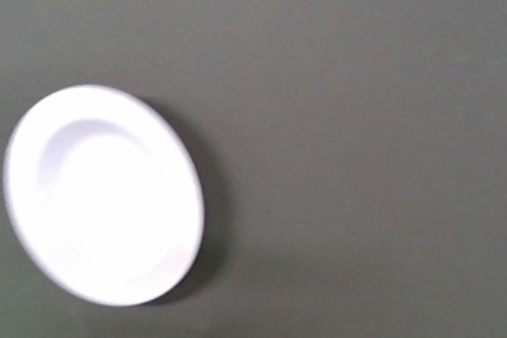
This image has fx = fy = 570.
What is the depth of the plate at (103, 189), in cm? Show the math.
True span ≈ 21.7 cm
Opposite edges: (52, 94), (154, 298)
Apparent span = √((154 − 52)² + (298 − 94)²) = 228 px
Depth = focal length × true span / apparent span = 570 × 21.7 / 228 = 54.2 cm
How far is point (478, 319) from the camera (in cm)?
50.0
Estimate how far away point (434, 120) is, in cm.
46.7
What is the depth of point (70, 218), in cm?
58.7
